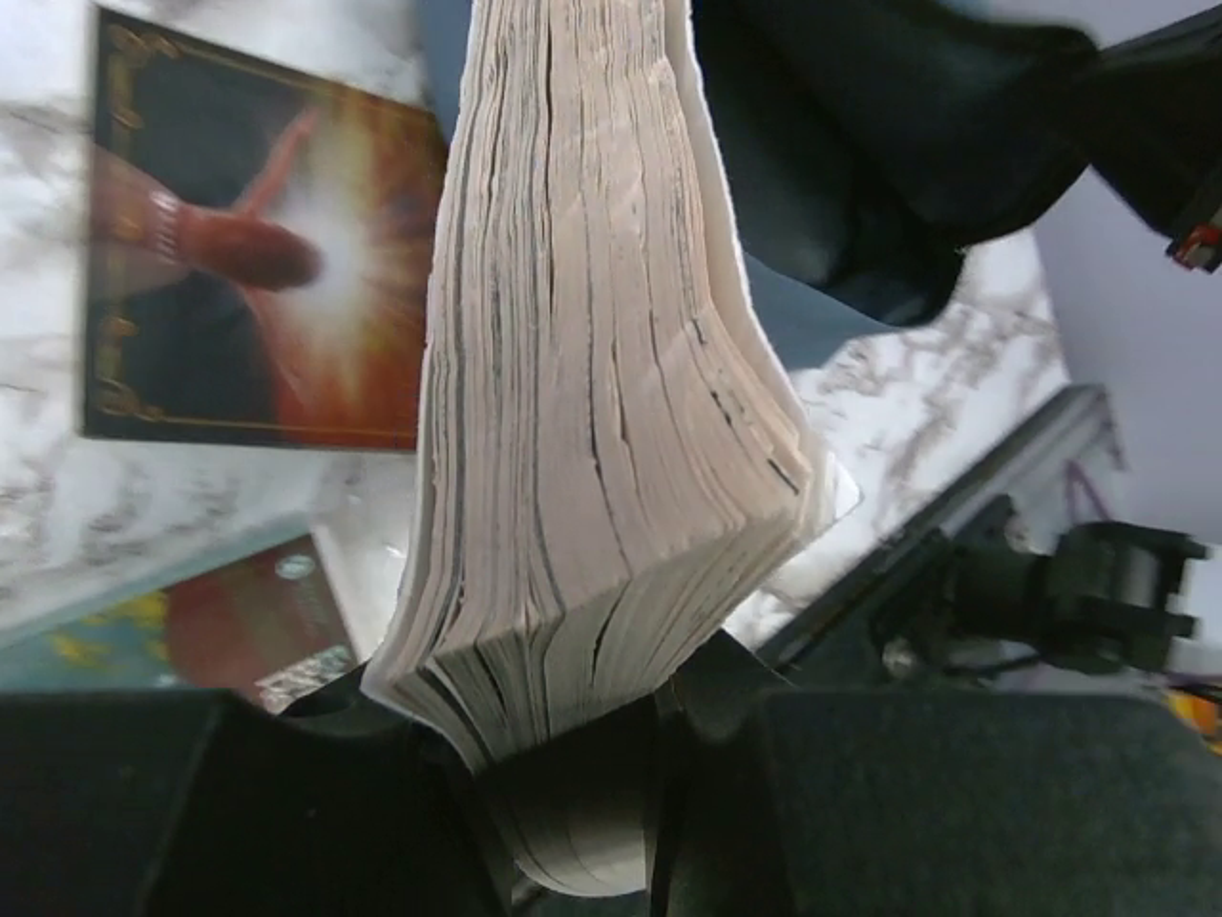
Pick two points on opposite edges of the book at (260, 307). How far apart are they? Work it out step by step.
Real span ~ 14.4 cm
Edge pixels: (254, 444), (272, 64)
Span in pixels = sqrt((272 - 254)**2 + (444 - 64)**2) = 380 px
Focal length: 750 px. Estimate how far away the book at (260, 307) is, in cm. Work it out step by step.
Depth = focal length * real span / span in pixels = 750 * 14.4 / 380 = 28.4 cm
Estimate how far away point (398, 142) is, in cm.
30.4
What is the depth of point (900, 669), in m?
0.500
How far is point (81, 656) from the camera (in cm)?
22.6
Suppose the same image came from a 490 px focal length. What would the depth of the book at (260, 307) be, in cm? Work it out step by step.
Depth = focal length * real span / span in pixels = 490 * 14.4 / 380 = 18.6 cm
